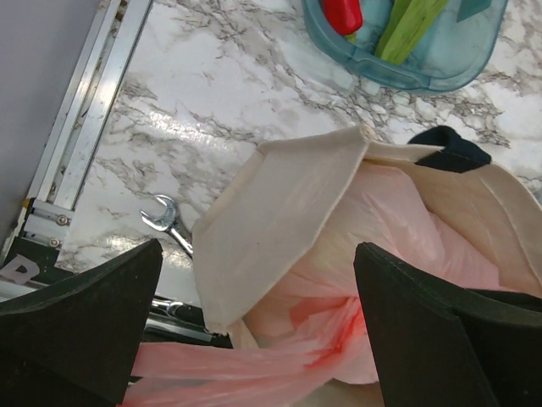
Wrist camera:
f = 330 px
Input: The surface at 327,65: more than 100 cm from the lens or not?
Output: No.
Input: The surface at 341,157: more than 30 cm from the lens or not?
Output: No.
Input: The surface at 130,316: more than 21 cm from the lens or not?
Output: No.
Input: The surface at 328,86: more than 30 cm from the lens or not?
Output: Yes.
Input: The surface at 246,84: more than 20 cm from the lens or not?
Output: Yes.
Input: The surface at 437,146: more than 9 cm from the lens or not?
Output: Yes.
